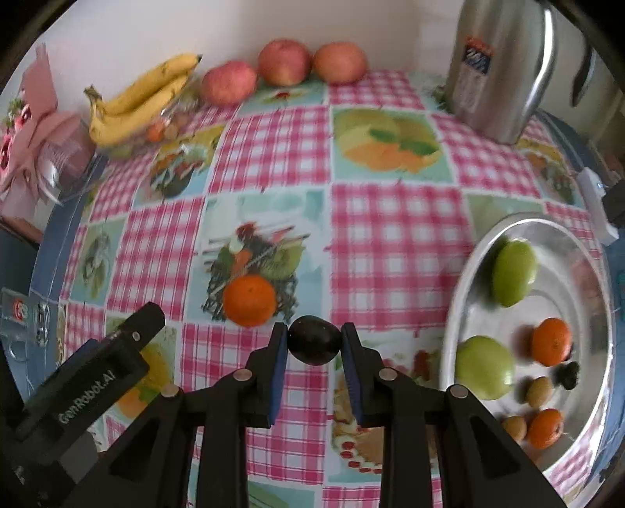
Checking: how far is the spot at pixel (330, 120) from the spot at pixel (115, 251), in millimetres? 294 millimetres
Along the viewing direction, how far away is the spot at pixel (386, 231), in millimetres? 180 millimetres
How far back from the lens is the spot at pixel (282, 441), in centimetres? 14.1 centimetres
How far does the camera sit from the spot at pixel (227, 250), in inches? 7.7 inches
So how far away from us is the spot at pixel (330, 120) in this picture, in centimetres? 22.5 centimetres
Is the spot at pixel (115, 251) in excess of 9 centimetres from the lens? yep
